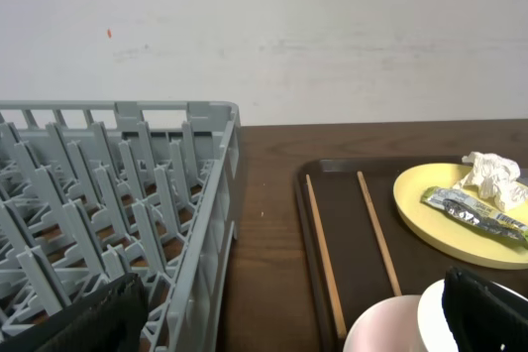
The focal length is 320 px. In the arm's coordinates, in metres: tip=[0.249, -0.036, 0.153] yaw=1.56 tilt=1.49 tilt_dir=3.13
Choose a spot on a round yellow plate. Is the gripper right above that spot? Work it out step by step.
Round yellow plate: pixel (473, 247)
Where the gripper would land: below the picture
Error right in the picture ≈ 0.200 m
Error up in the picture ≈ 0.185 m
Picture right, in the arm's axes = (cos(yaw), sin(yaw)) = (cos(1.56), sin(1.56)) = (0.011, 1.000)
Picture up, in the arm's axes = (-sin(yaw), cos(yaw)) = (-1.000, 0.011)
Move = error right × picture right + error up × picture up = 0.200 × (0.011, 1.000) + 0.185 × (-1.000, 0.011) = (-0.183, 0.202) m
Goal = tip + move = (0.249, -0.036) + (-0.183, 0.202) = (0.066, 0.166) m
Distance to move = √((-0.183)² + 0.202²) = 0.273 m
Lined up (within 0.02 m)? 0.273 ≥ 0.02, so no
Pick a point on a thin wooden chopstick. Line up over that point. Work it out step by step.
Thin wooden chopstick: pixel (337, 308)
Where the gripper would land: below the picture
Error right in the picture ≈ 0.048 m
Error up in the picture ≈ 0.110 m
Picture right, in the arm's axes = (cos(yaw), sin(yaw)) = (cos(1.56), sin(1.56)) = (0.011, 1.000)
Picture up, in the arm's axes = (-sin(yaw), cos(yaw)) = (-1.000, 0.011)
Move = error right × picture right + error up × picture up = 0.048 × (0.011, 1.000) + 0.110 × (-1.000, 0.011) = (-0.109, 0.049) m
Goal = tip + move = (0.249, -0.036) + (-0.109, 0.049) = (0.140, 0.013) m
Distance to move = √((-0.109)² + 0.049²) = 0.120 m
Lined up already (within 0.02 m)? 0.120 ≥ 0.02, so no
